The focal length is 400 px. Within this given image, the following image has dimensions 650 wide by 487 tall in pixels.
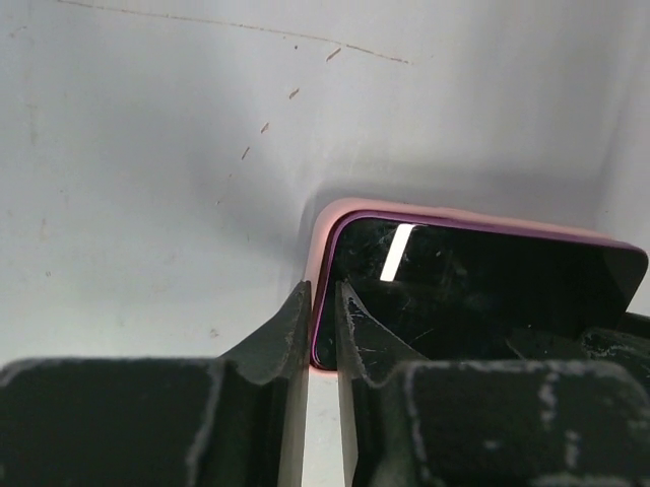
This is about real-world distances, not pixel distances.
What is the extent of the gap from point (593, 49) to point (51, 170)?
21.0cm

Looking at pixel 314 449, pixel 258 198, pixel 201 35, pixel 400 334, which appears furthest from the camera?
pixel 314 449

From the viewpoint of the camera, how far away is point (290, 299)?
12.6cm

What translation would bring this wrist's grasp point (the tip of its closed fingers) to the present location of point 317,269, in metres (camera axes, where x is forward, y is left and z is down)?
(0.002, 0.002, -0.007)

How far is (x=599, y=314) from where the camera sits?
0.188 meters

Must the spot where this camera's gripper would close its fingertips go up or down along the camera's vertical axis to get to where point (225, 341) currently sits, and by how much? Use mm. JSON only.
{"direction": "down", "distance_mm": 23}

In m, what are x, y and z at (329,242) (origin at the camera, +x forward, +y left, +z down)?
(0.146, -0.001, 0.001)

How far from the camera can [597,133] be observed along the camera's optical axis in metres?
0.176

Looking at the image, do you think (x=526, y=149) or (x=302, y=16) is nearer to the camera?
(x=302, y=16)

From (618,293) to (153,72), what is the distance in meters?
0.217

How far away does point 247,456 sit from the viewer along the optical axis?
0.158 feet

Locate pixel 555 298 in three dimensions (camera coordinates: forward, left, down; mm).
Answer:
(179, -104, 26)

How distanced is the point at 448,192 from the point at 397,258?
3.8 cm

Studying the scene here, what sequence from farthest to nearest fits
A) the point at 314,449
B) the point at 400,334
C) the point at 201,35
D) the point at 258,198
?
the point at 314,449, the point at 400,334, the point at 258,198, the point at 201,35

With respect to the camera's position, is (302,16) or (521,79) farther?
(521,79)

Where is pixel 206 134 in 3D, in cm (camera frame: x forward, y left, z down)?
(13.6, 4.1, -3.7)

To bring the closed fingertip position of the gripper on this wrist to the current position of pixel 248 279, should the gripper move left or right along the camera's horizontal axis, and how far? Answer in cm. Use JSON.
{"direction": "left", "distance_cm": 2.9}

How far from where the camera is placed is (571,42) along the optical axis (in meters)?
0.159

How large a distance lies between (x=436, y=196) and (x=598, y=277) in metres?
0.089

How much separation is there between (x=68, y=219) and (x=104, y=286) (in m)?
0.026

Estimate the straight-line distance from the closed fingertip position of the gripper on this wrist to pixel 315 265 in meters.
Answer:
0.010

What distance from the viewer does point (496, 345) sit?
0.597 feet

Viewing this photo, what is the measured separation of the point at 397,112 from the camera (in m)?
0.150

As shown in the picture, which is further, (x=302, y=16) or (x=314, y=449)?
(x=314, y=449)

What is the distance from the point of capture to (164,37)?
0.124 meters

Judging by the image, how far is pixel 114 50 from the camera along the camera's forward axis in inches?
4.78
